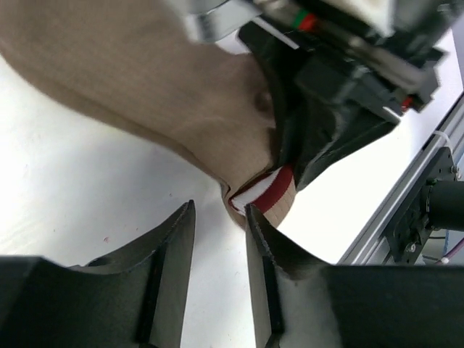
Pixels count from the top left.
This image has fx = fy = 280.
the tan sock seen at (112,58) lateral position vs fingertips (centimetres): left: 6.2
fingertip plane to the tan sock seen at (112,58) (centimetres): 7.0
